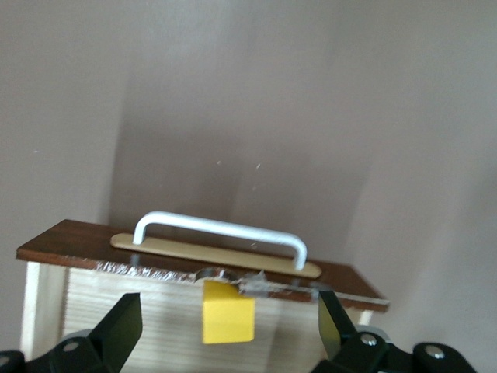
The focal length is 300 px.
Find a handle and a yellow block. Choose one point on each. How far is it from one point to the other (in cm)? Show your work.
Handle: at (172, 219), depth ≈ 27.7 cm
Yellow block: at (228, 311), depth ≈ 27.4 cm
Difference across the image ≈ 9.9 cm
Depth difference = 27.7 - 27.4 = 0.3 cm
Distance = √(difference across the image² + depth difference²) = √(9.9² + 0.3²) = 9.9 cm
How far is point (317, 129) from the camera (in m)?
0.415
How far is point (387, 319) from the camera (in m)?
0.515
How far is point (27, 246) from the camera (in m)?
0.238
